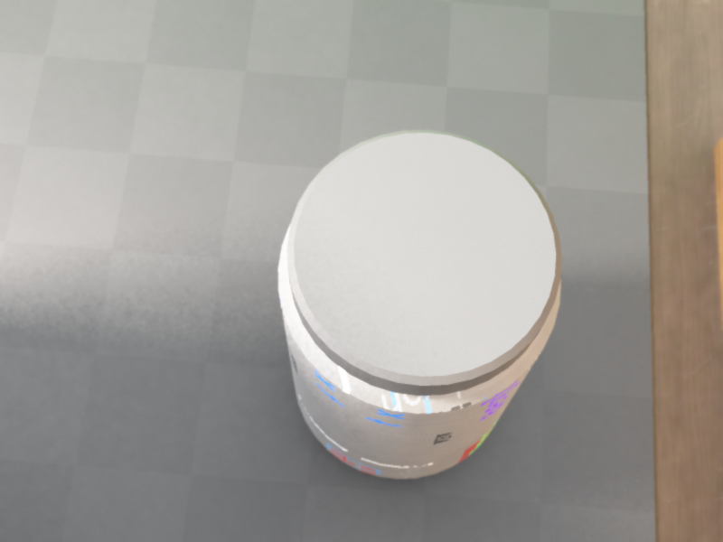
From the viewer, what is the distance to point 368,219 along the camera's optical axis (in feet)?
0.953

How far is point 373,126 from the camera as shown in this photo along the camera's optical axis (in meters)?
0.452

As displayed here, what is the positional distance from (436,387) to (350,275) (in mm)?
38

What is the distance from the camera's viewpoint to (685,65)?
117.8cm

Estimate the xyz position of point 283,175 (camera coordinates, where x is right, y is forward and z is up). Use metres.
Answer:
(-0.033, 0.443, 0.040)

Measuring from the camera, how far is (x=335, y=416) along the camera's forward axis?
33.2 cm

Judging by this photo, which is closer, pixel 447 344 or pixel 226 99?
pixel 447 344

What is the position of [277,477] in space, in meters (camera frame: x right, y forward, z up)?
(-0.032, 0.398, -0.078)

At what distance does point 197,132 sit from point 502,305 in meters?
0.211

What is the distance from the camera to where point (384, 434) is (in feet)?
1.058

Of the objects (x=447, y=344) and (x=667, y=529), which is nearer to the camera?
(x=447, y=344)

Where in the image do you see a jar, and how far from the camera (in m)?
[416,298], 0.282 m

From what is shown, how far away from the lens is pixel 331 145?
449 mm

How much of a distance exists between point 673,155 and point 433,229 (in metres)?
0.913

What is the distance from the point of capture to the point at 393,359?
0.276m

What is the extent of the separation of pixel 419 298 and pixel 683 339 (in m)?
0.844

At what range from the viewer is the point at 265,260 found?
0.430m

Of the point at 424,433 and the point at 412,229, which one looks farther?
the point at 424,433
